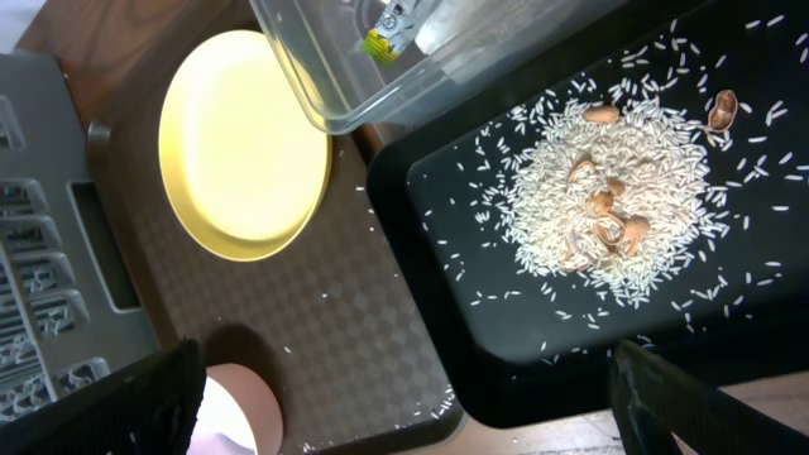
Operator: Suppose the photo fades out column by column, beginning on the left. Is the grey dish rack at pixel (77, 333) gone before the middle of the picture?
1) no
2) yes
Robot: 2) yes
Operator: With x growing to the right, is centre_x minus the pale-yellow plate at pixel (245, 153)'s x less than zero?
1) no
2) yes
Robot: 1) no
